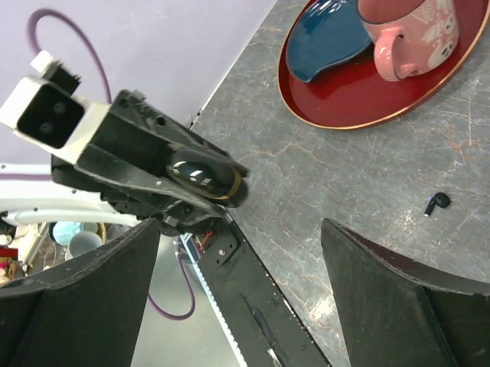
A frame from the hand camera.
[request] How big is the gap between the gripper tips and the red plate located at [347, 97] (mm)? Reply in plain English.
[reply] The red plate located at [347, 97] sits 377 mm from the gripper's fingertips.
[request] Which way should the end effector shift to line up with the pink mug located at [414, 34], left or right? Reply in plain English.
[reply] Aligning the TCP with the pink mug located at [414, 34] requires a shift to the right.
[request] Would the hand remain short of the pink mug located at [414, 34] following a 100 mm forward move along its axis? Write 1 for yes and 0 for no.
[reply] 1
